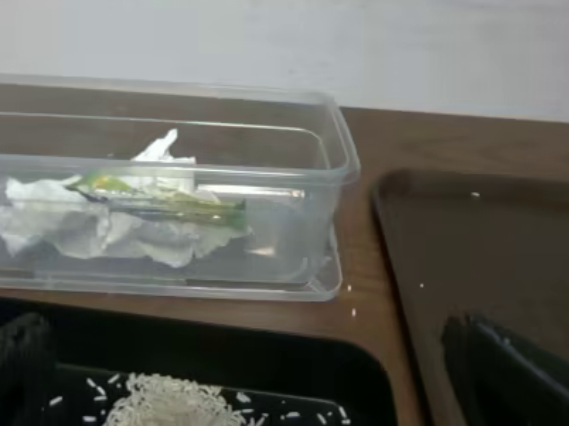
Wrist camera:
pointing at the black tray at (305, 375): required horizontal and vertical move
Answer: 32 mm right / 137 mm down
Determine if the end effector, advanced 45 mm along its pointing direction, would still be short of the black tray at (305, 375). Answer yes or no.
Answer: yes
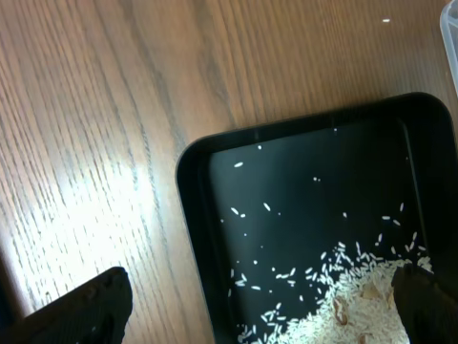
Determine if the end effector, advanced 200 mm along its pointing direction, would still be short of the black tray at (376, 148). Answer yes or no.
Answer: no
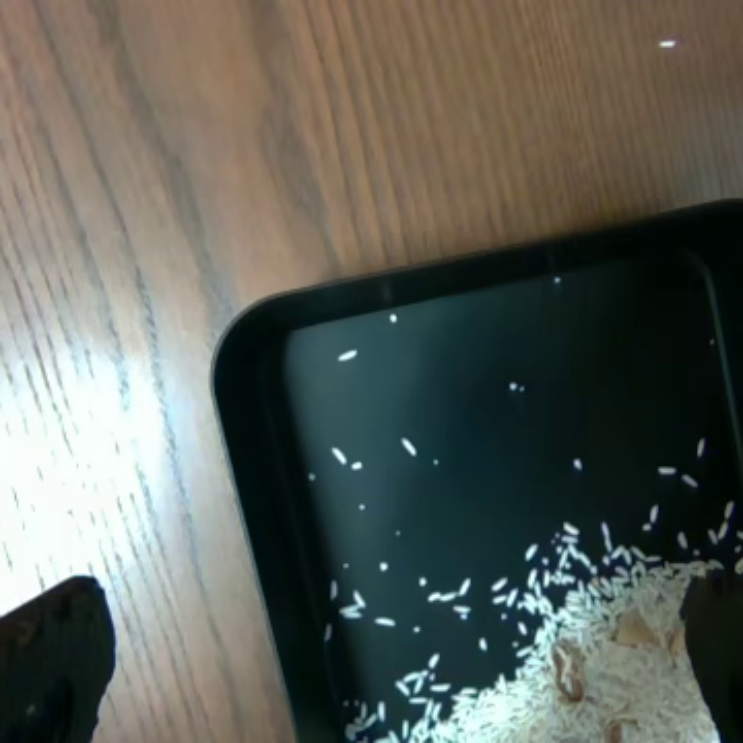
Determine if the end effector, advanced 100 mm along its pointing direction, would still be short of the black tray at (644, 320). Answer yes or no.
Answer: yes
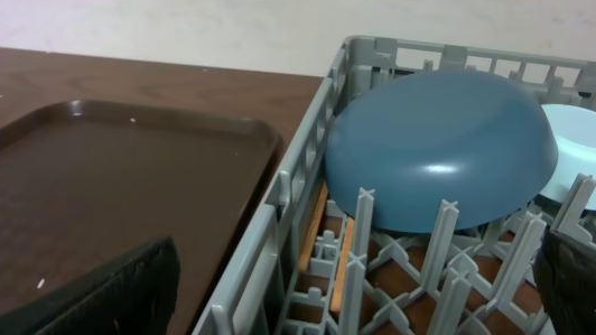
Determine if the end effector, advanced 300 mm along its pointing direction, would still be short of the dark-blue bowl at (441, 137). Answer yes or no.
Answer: no
